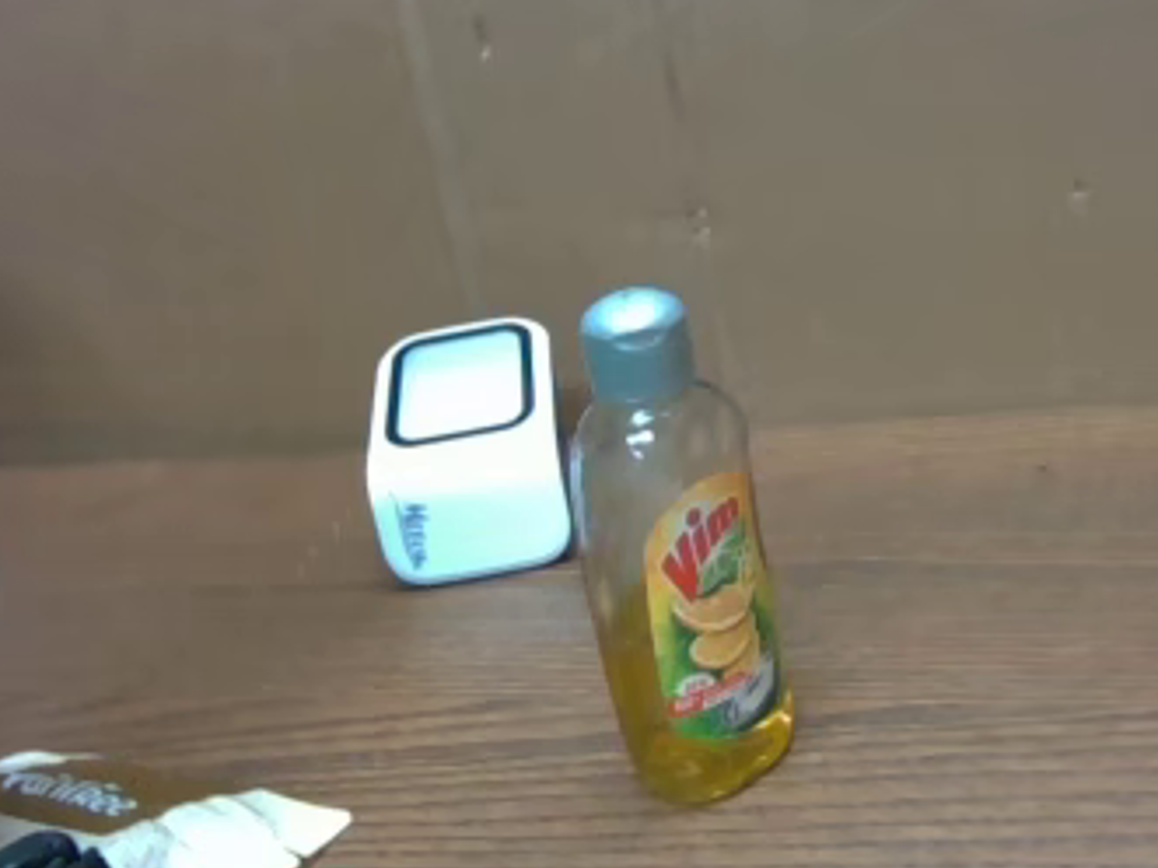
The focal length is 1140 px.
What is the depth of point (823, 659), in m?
0.434
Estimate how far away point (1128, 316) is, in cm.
57.0
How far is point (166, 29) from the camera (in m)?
0.627
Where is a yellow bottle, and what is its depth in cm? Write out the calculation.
Position in the image: (659, 449)
Edge pixels: (581, 561), (757, 530)
Span in the image = √((757 - 581)² + (561 - 530)²) = 179 px
Actual span ≈ 5.5 cm
Depth = focal length · actual span / span in the image = 1140 · 5.5 / 179 = 35.0 cm
